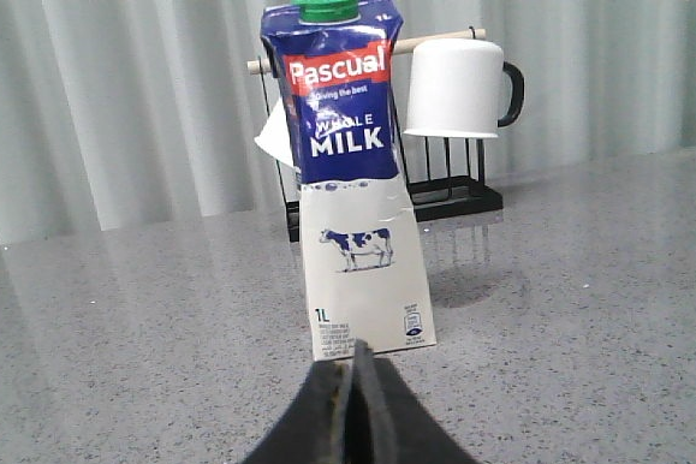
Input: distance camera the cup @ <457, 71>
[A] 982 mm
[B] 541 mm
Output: B
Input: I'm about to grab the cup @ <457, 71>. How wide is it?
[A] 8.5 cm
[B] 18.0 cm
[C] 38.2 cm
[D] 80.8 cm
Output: A
